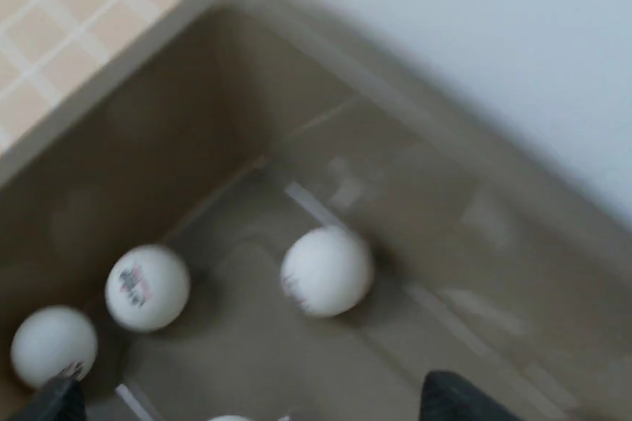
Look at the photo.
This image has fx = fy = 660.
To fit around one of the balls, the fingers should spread 45 millimetres.
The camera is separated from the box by 312 millimetres.
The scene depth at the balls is 323 millimetres.
